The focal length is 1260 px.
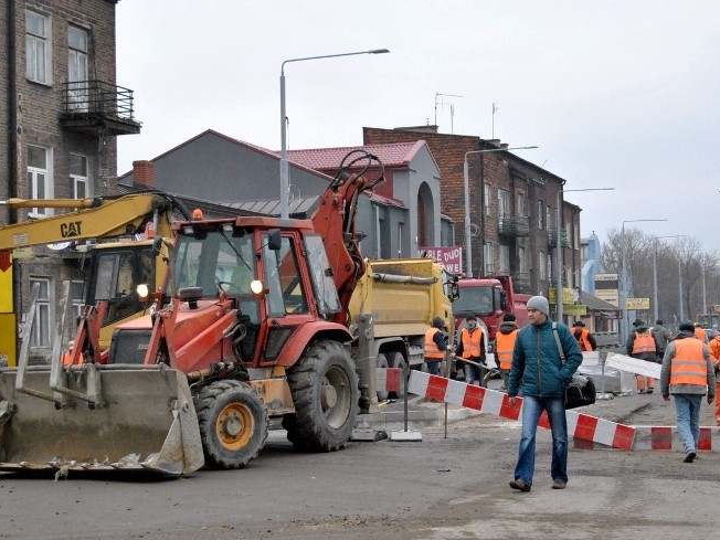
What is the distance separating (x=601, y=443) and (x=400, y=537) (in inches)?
271

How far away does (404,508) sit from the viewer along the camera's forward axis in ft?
34.0

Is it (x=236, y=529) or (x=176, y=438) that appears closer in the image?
(x=236, y=529)

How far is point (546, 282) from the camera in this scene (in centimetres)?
7938

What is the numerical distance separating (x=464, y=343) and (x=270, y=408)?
1120cm

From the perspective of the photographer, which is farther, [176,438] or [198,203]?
[198,203]

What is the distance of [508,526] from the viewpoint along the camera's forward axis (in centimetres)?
929

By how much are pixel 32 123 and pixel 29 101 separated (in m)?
0.53

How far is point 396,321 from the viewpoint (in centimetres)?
2536

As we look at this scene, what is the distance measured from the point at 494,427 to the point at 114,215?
258 inches

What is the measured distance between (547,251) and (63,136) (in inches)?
2031

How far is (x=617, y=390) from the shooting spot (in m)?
28.1

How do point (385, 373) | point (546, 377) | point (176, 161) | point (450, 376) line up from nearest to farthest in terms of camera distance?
1. point (546, 377)
2. point (385, 373)
3. point (450, 376)
4. point (176, 161)

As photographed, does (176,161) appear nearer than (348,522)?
No

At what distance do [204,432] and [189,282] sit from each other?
2407 millimetres

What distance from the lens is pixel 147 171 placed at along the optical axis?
40.9 m

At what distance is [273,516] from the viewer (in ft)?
32.7

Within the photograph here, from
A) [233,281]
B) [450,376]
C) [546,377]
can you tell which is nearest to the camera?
[546,377]

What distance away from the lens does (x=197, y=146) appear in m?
49.6

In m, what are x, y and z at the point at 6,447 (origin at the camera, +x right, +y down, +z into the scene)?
(-3.63, 1.83, 13.04)

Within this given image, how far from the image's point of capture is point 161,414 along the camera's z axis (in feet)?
40.6

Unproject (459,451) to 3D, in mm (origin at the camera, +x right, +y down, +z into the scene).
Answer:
(1213, 2199, 15303)

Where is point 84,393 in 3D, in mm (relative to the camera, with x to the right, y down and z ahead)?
(-2752, 1236, 12682)
